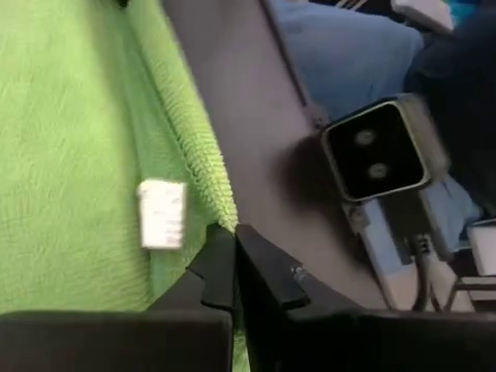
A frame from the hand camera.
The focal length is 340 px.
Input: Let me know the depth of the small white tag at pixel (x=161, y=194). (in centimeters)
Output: 11.5 cm.
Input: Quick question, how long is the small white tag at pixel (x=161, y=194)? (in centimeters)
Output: 2.3 cm.
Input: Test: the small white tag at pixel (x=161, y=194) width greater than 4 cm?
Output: No.
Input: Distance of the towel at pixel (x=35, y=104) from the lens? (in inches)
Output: 4.6 in.
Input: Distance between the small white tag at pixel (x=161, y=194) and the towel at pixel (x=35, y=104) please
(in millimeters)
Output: 54 mm.
